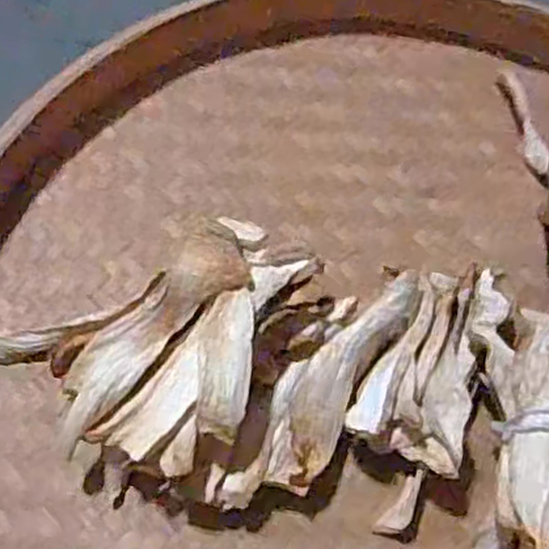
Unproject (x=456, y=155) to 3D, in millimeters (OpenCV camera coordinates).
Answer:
(120, -79, 527)

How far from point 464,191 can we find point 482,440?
17.1 cm

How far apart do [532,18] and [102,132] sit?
0.303 m

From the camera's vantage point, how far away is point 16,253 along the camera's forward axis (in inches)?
18.39

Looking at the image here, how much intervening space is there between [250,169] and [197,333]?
0.533 feet

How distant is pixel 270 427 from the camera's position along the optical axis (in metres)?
0.392

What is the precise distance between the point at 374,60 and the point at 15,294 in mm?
300

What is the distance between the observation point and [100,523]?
0.389 metres

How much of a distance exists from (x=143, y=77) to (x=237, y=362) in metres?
0.250

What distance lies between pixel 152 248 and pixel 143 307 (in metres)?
0.091

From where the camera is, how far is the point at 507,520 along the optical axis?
0.370 metres

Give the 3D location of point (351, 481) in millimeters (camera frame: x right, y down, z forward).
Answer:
(41, 110, 407)

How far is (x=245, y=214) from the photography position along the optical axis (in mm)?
485

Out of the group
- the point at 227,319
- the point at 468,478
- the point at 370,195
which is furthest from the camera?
the point at 370,195

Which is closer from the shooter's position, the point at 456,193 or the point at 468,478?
the point at 468,478

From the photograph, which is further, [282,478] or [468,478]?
[468,478]

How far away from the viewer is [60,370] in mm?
394

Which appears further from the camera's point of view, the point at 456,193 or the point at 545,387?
the point at 456,193

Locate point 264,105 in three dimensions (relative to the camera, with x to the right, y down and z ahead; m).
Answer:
(-0.008, -0.115, 0.530)

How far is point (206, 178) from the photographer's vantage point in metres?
0.496

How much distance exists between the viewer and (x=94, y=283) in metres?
0.462

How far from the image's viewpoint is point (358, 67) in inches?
22.03

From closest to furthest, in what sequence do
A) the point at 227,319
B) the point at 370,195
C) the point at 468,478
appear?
the point at 227,319 → the point at 468,478 → the point at 370,195
